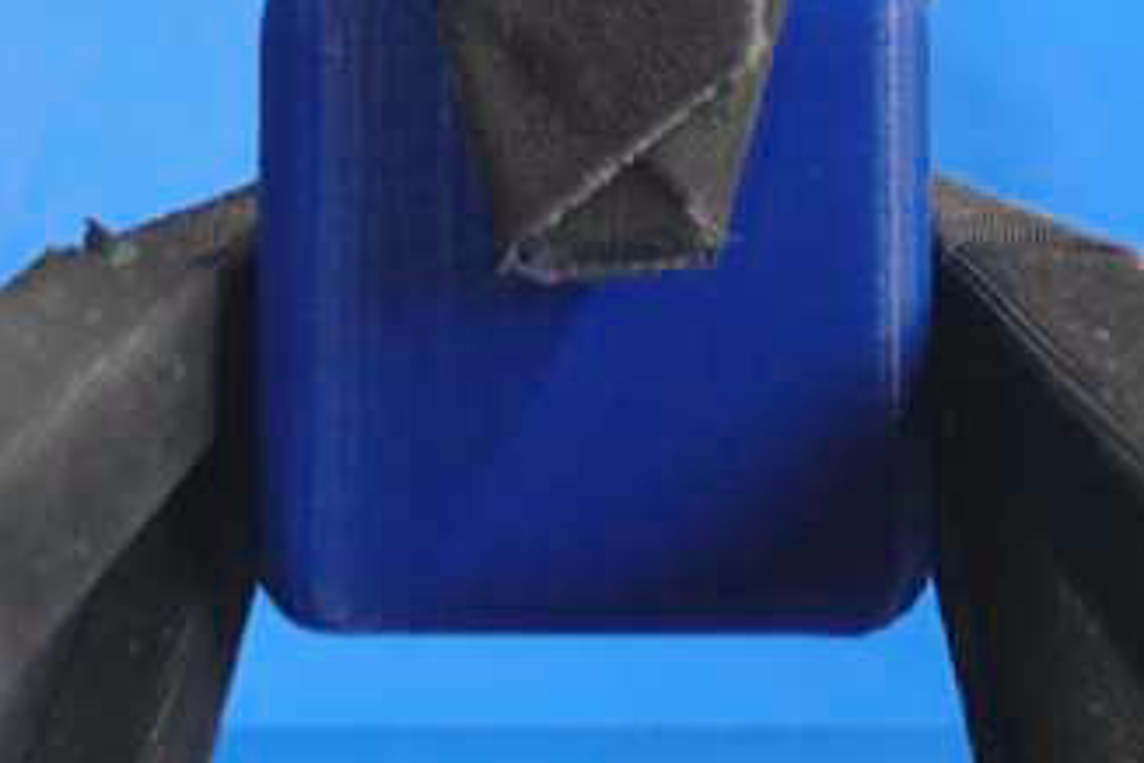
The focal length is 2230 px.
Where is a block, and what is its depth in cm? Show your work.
Location: (662, 453)
Opposite edges: (260, 292), (928, 292)
Span in the image = 928 − 260 = 668 px
True span ≈ 4.1 cm
Distance from the camera = focal length × true span ÷ span in the image = 2230 × 4.1 ÷ 668 = 13.7 cm
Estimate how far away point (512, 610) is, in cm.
13.7
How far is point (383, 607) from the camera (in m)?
0.136
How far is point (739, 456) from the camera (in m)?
0.135
